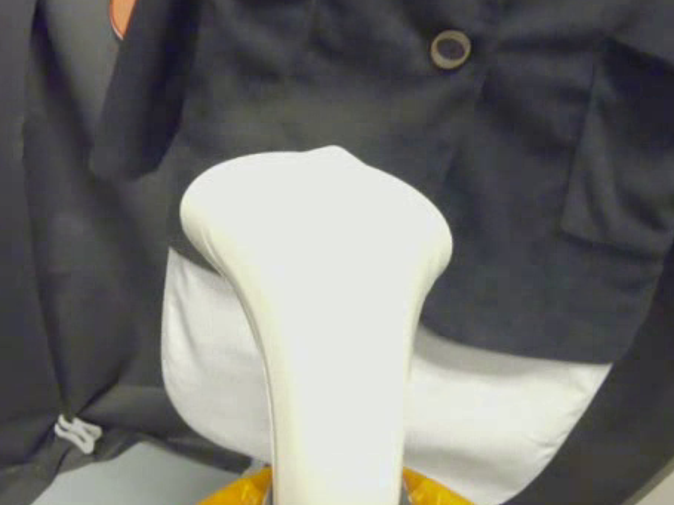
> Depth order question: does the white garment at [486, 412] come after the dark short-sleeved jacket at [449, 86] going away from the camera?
Yes.
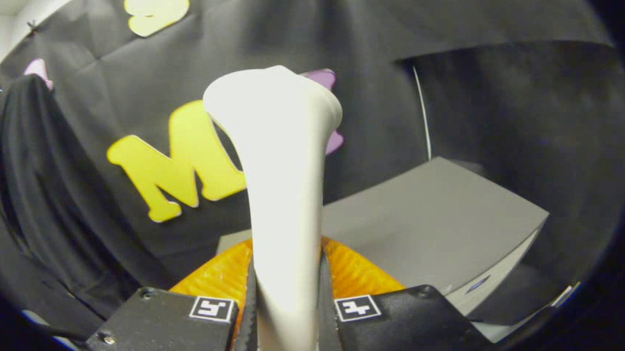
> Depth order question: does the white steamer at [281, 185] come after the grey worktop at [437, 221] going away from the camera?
No.
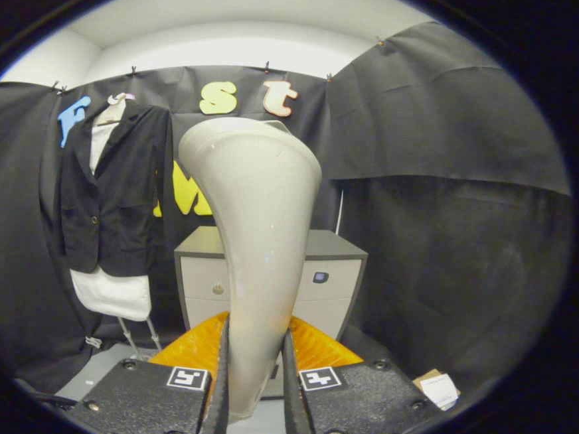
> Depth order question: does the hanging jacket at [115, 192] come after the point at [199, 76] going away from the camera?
No.
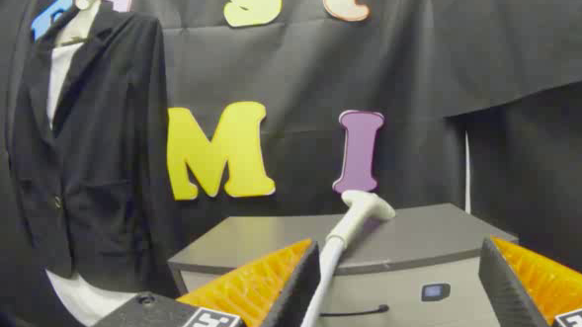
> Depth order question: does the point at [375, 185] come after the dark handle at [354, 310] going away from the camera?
Yes.
